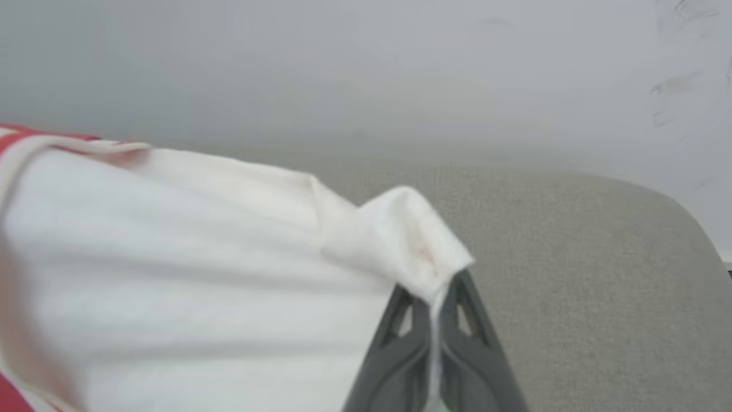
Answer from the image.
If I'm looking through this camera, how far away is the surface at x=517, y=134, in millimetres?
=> 555 millimetres.
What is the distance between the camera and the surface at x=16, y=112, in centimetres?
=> 62.7 centimetres.
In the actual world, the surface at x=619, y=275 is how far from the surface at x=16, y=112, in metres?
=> 0.706 metres.
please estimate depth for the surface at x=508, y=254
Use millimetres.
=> 349 millimetres.
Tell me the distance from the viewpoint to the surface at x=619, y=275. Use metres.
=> 0.338 metres.
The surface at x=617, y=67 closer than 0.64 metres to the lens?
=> Yep.
